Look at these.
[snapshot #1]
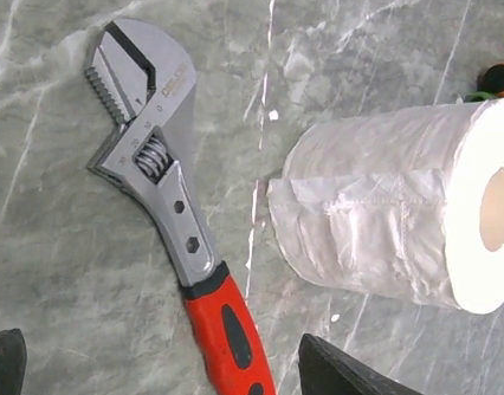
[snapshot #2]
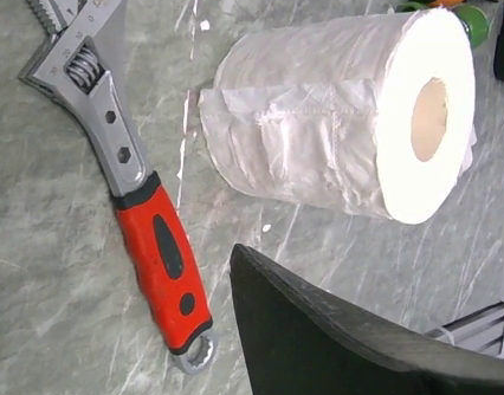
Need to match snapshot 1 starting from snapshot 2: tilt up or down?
up
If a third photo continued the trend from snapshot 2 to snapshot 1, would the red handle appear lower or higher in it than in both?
lower
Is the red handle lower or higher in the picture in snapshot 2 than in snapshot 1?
higher
